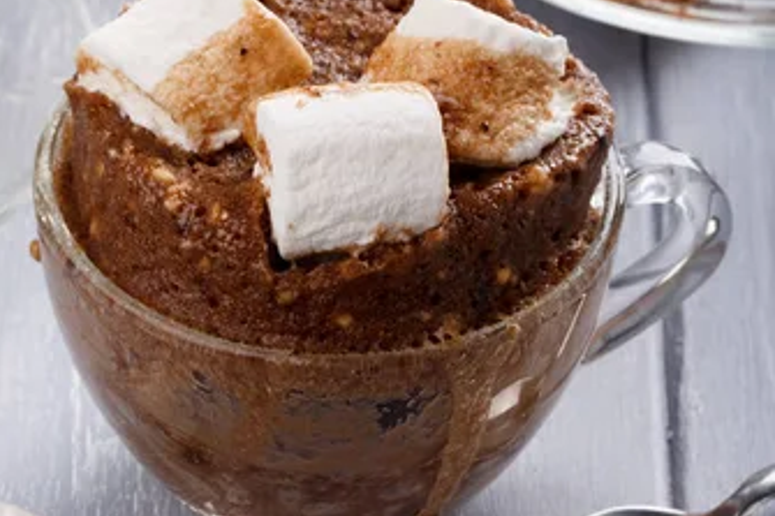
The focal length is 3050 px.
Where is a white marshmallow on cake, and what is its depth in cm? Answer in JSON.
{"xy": [193, 59], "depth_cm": 46.6}
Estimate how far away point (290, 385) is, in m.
0.457
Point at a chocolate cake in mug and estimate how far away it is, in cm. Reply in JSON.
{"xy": [325, 322], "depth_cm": 45.6}
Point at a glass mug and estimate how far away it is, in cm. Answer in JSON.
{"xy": [368, 406], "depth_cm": 46.1}
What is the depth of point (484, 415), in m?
0.476
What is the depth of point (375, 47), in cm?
48.8
